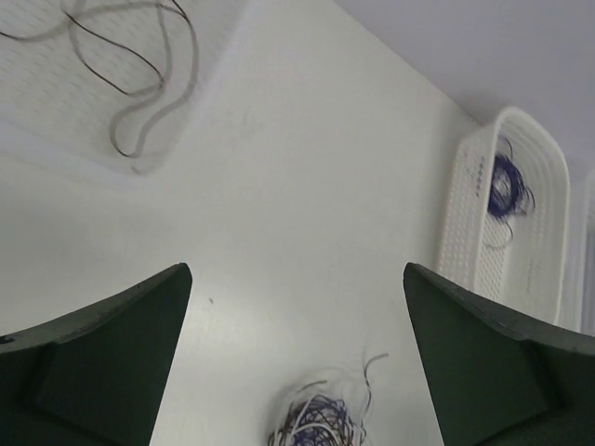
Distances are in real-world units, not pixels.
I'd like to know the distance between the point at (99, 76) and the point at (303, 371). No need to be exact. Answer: Straight-line distance, the point at (99, 76) to the point at (303, 371): 15in.
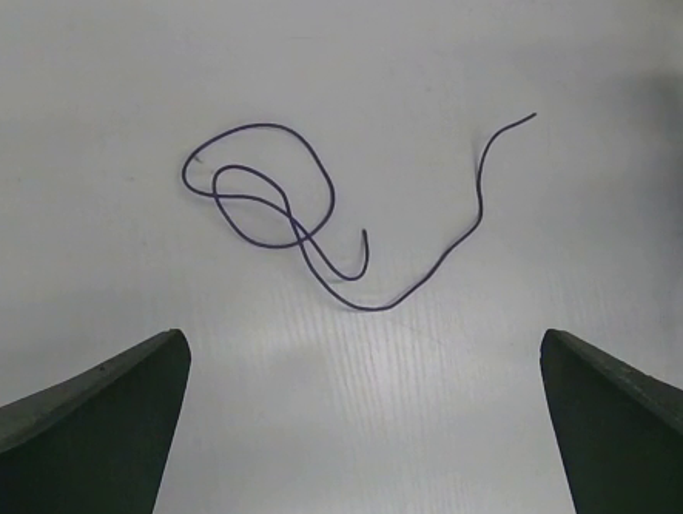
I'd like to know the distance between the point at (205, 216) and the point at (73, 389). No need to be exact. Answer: Straight-line distance, the point at (205, 216) to the point at (73, 389): 8in.
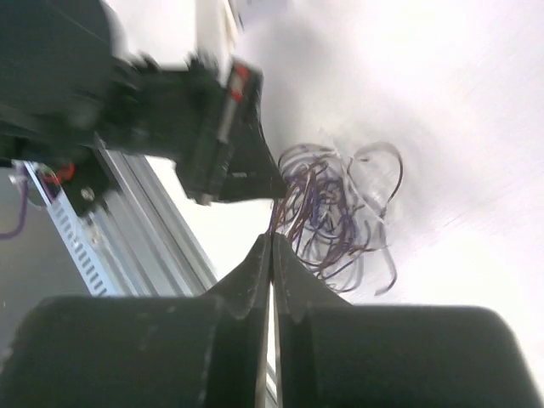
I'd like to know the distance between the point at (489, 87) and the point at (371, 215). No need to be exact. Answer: Straight-line distance, the point at (489, 87) to the point at (371, 215): 5in.
